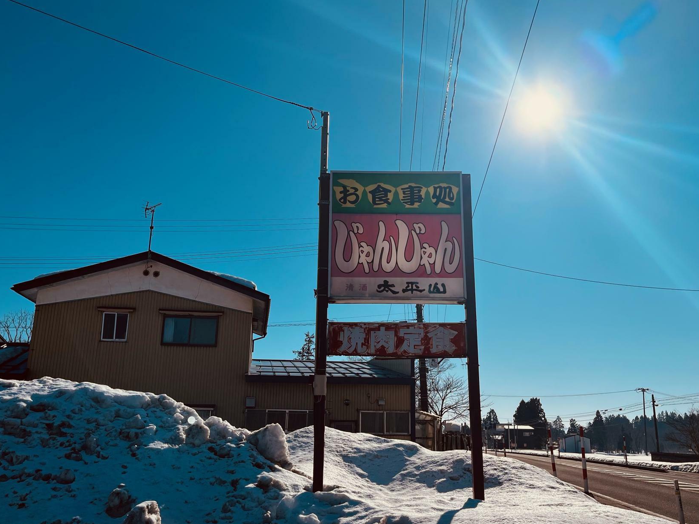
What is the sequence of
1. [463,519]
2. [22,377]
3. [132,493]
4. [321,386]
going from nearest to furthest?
[463,519] < [132,493] < [321,386] < [22,377]

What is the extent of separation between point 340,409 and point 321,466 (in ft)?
37.0

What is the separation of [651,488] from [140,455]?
1510 centimetres

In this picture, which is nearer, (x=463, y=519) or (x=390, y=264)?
(x=463, y=519)

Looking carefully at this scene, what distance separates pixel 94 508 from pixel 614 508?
7.27m

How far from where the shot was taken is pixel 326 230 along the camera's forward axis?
10647 mm

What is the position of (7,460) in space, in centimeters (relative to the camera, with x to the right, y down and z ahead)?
(-525, 305, 827)

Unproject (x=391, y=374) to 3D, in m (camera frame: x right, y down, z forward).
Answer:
(1.74, 4.67, 21.80)

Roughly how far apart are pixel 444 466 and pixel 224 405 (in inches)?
399

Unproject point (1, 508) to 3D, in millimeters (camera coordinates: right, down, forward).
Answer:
(-4769, 3385, 7387)

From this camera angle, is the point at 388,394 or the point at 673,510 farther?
the point at 388,394

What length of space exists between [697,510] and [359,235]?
31.3 ft

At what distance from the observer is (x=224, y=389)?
1882cm

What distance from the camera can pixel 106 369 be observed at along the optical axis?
723 inches

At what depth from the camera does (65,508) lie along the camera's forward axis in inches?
295

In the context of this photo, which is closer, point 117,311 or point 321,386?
point 321,386

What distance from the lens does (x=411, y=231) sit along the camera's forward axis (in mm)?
10636

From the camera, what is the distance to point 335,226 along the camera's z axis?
420 inches

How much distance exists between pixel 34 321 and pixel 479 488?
1647 centimetres

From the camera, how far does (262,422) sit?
754 inches

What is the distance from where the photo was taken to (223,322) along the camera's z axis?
759 inches

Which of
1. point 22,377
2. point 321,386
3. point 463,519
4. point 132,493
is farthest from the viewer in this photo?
point 22,377

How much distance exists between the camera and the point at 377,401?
803 inches
